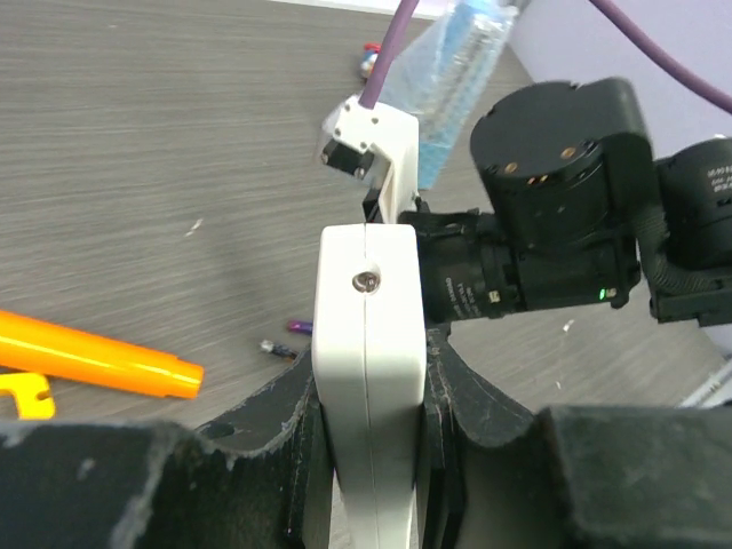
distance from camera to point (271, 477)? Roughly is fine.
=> about 0.05 meters
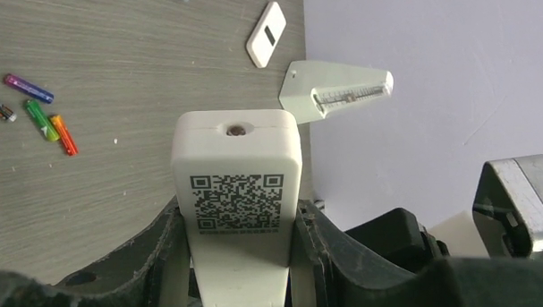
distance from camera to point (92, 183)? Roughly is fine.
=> about 0.41 meters
